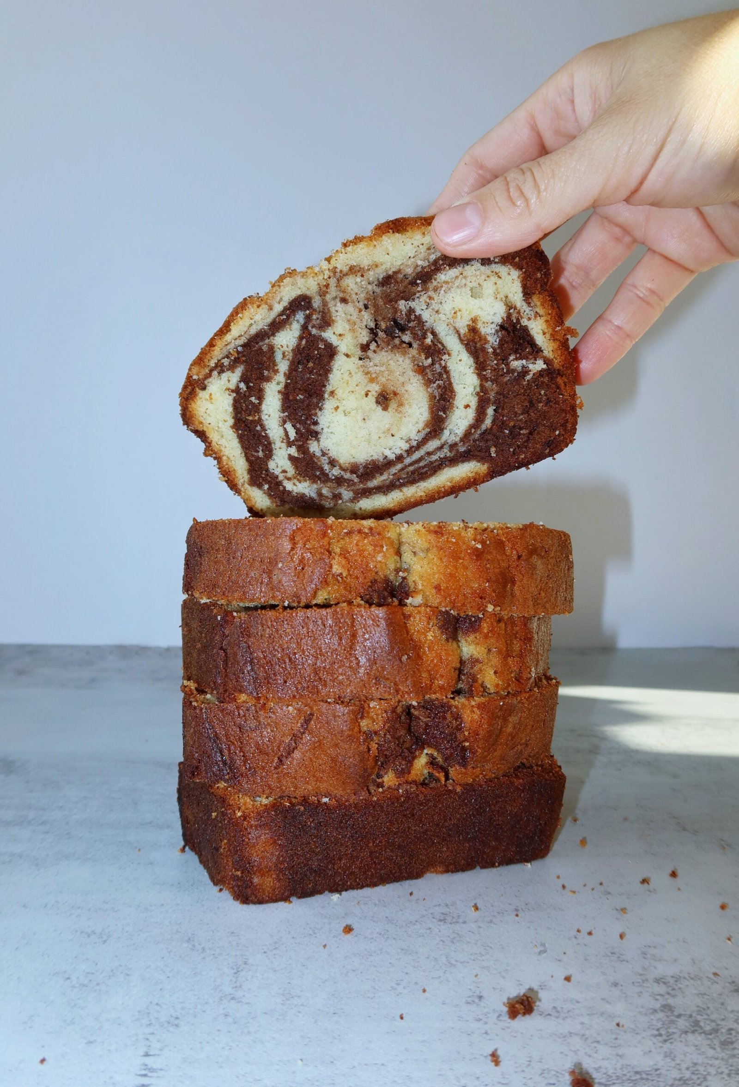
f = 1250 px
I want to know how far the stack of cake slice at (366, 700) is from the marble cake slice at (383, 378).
Somewhere around 9.4cm.
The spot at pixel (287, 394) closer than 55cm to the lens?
Yes
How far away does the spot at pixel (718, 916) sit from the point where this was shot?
Its depth is about 32.9cm.
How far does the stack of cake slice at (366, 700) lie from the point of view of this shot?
32.9cm from the camera.
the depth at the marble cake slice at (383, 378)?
The depth is 36.1cm.
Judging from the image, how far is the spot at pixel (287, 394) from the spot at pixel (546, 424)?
The distance is about 7.5cm.
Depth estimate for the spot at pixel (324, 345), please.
It's 35.7cm away.
